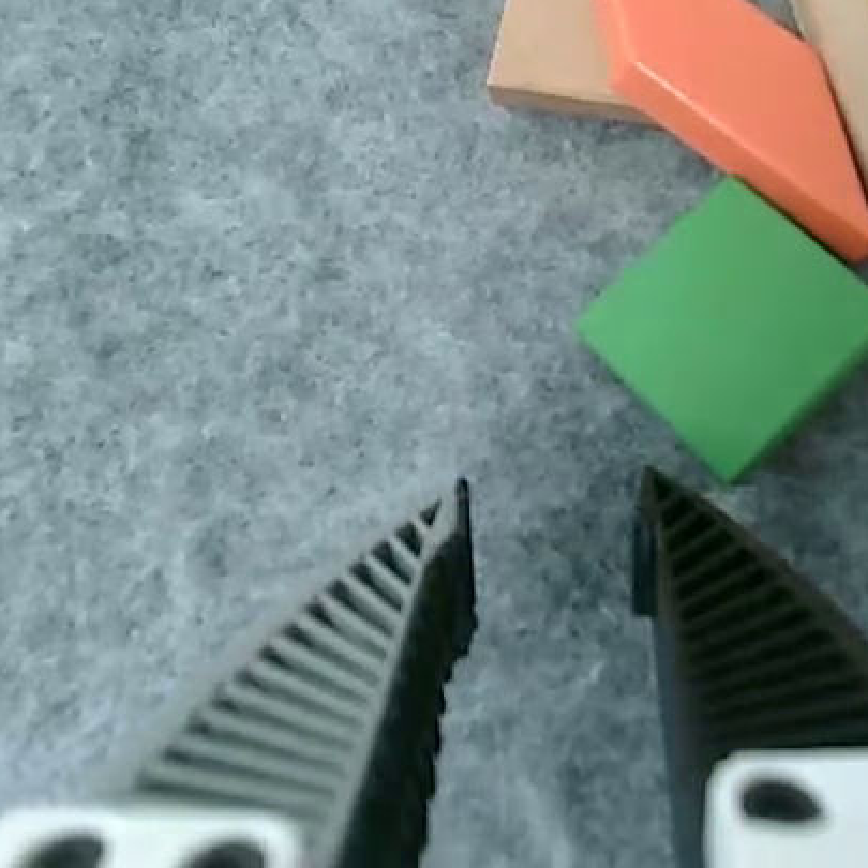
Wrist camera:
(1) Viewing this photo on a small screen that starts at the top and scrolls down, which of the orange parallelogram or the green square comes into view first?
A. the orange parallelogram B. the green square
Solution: A
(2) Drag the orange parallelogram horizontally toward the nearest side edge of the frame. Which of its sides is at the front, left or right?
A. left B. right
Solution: B
